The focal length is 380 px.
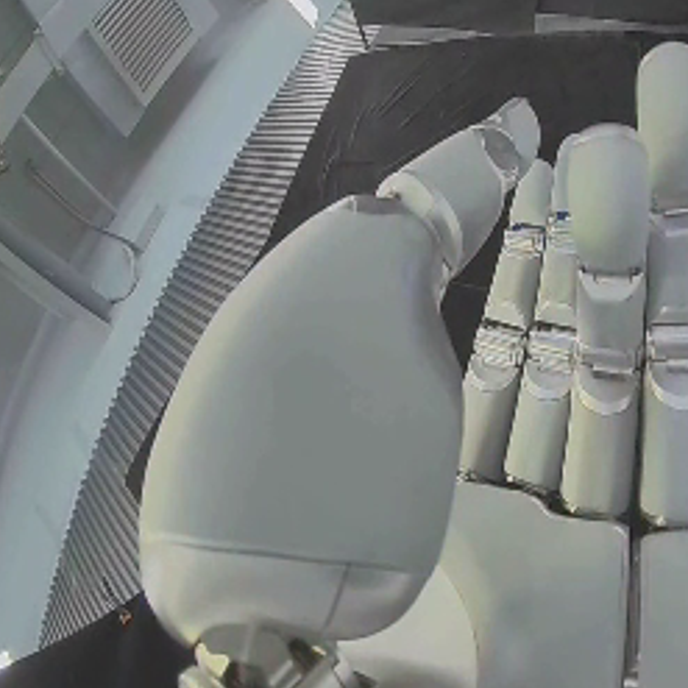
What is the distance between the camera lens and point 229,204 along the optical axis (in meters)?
1.677

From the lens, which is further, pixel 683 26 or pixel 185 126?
pixel 185 126

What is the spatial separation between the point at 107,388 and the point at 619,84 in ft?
6.881

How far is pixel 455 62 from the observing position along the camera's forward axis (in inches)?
45.92

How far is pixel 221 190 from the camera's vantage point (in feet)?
5.772

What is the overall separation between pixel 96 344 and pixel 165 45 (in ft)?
4.868

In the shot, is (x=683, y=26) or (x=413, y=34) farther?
(x=413, y=34)

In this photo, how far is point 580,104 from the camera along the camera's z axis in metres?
0.837

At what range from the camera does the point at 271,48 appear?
78.46 inches

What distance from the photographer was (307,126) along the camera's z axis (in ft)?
5.202

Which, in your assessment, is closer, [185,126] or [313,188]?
[313,188]

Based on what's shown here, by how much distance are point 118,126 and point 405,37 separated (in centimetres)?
172.7

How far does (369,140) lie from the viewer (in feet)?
4.089

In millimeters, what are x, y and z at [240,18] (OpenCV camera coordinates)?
(-808, -1750, 2212)

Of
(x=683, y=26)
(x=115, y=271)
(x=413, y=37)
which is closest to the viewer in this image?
(x=683, y=26)

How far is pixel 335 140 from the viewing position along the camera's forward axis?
1347 mm

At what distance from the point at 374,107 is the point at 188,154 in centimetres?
121.9

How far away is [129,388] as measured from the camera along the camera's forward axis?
1.451 meters

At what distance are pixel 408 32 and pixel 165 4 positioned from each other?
1.581 metres

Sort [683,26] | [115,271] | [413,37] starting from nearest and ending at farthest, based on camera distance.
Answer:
[683,26] < [413,37] < [115,271]

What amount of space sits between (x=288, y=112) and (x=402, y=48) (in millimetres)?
631

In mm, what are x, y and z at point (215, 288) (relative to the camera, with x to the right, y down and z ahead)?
(-517, -165, 1496)

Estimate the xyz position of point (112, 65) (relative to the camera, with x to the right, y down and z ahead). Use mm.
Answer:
(-1401, -1177, 1759)
